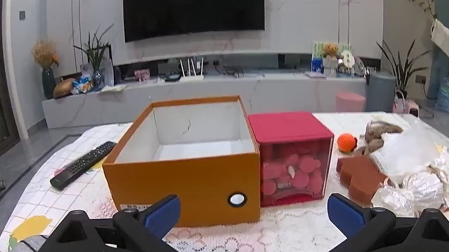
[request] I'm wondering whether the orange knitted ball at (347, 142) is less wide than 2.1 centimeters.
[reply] No
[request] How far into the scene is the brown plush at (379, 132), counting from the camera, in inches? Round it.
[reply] The depth is 19 inches.
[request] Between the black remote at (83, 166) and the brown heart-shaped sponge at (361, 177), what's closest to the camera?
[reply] The brown heart-shaped sponge, it seems.
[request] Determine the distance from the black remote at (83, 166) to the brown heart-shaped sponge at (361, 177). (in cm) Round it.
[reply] About 59 centimeters.
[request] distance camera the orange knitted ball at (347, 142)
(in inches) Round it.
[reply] It's 21 inches away.
